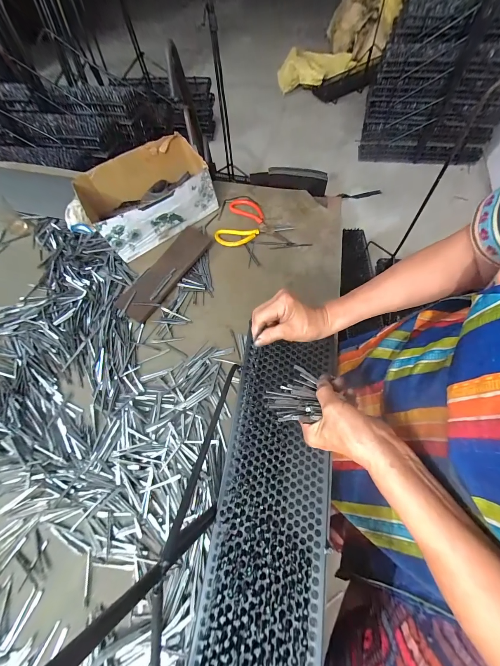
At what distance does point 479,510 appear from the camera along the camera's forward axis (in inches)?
9.01

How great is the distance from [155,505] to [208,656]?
18.3 cm

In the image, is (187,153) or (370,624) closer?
(370,624)

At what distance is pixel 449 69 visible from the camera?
1.022 m

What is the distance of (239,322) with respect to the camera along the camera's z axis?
539mm

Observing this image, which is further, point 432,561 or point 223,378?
point 223,378

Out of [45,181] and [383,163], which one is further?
[383,163]

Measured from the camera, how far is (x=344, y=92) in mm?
1645

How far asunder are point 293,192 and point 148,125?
93.4 centimetres

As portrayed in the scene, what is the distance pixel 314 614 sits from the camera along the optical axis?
11.44 inches

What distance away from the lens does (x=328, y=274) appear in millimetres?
581

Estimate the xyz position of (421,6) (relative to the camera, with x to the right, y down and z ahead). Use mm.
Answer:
(675, -1284, 1010)

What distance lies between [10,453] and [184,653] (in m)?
0.404

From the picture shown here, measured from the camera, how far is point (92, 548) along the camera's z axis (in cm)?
39.1

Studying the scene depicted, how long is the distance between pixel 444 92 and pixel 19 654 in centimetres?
196.5

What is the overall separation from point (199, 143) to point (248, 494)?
73.9 centimetres

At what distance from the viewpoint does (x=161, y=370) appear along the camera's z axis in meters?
0.502

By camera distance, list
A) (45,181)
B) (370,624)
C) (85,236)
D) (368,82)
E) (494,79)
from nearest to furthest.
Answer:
(370,624) → (85,236) → (45,181) → (494,79) → (368,82)

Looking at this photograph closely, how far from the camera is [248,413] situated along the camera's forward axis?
1.275 feet

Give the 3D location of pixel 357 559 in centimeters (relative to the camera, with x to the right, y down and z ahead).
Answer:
(18.6, 39.3, 44.6)

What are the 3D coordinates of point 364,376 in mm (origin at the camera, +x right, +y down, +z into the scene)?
(199, 75, 447)

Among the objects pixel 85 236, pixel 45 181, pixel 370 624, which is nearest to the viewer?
pixel 370 624

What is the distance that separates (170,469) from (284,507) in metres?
0.194
